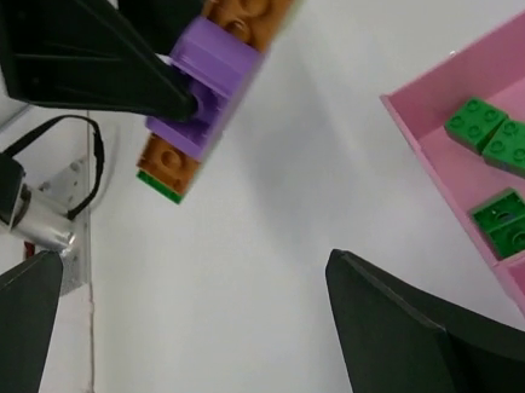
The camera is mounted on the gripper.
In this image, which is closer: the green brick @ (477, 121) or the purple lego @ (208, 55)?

purple lego

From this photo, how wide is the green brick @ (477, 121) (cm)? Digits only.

3.2

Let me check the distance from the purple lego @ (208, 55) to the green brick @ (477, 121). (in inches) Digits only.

10.2

